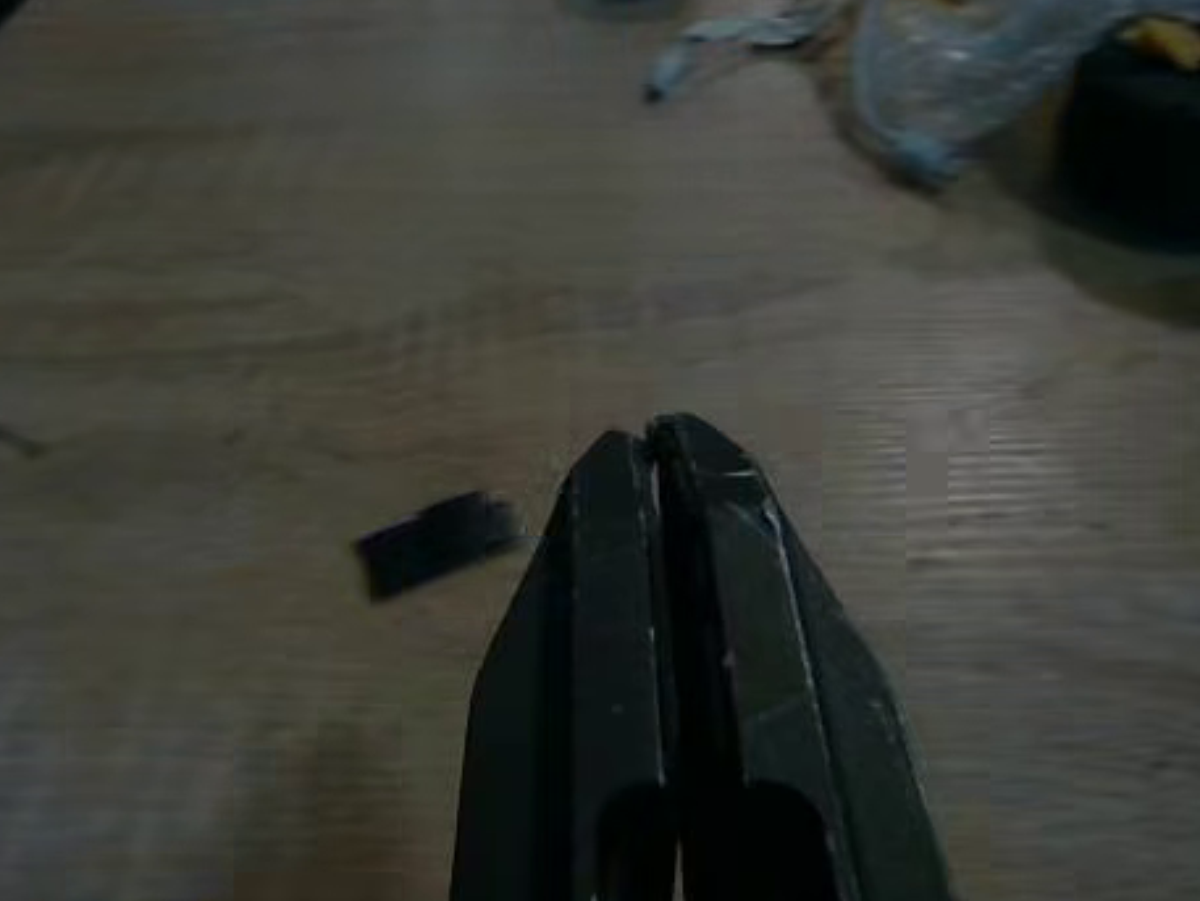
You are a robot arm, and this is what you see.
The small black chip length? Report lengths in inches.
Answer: 1.4 inches
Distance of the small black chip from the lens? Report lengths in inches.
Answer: 9.3 inches
